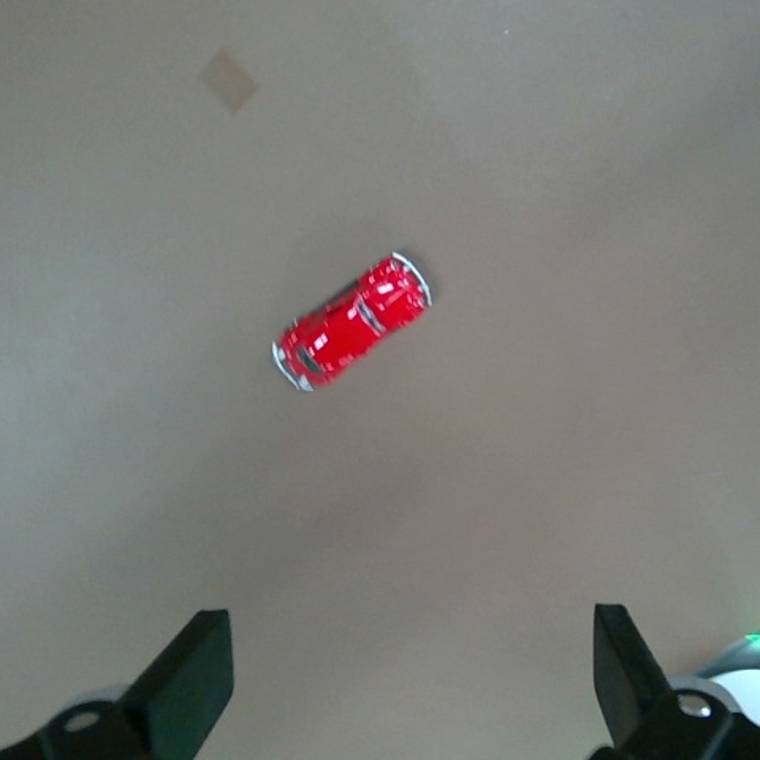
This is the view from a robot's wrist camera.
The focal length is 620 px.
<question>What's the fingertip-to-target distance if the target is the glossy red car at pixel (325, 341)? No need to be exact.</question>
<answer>approx 11 in</answer>
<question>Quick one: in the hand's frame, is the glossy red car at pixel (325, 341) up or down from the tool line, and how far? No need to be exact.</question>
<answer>3 in up</answer>
